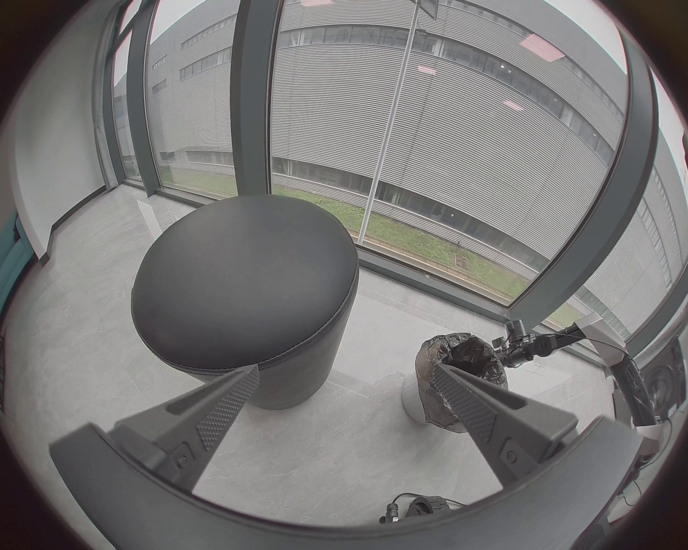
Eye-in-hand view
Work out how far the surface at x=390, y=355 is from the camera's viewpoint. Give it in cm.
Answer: Roughly 60.9 cm from the viewpoint.
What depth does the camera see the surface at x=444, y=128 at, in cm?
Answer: Roughly 47.5 cm.
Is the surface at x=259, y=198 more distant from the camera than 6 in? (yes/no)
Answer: Yes
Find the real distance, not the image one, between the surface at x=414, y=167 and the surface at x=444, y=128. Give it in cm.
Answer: That's roughly 17.8 cm.
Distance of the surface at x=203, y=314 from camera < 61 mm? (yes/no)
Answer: No
